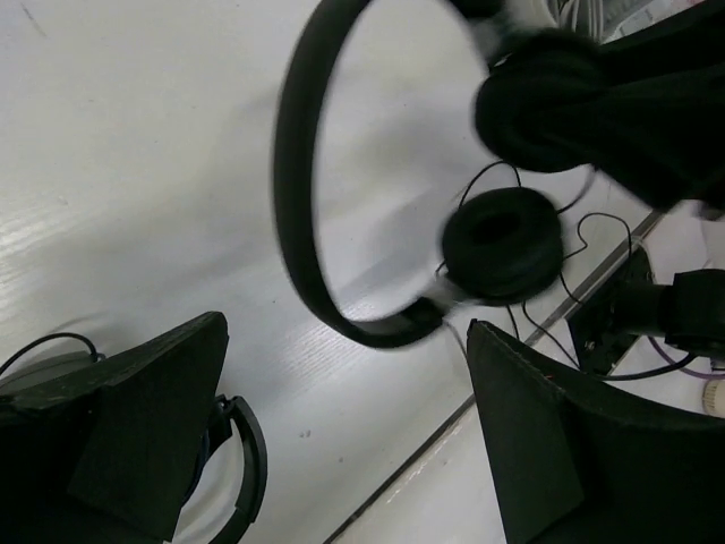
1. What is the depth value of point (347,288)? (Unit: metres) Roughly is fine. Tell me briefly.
The camera sees point (347,288) at a depth of 0.34 m.
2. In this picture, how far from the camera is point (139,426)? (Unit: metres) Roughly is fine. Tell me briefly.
Looking through the camera, point (139,426) is about 0.09 m away.
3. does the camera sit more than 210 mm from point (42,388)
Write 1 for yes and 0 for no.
0
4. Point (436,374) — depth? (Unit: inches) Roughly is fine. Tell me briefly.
The distance between the lens and point (436,374) is 16 in.
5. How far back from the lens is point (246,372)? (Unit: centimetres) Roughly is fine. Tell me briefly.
The depth of point (246,372) is 30 cm.
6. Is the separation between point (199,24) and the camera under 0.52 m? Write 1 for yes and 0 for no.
1
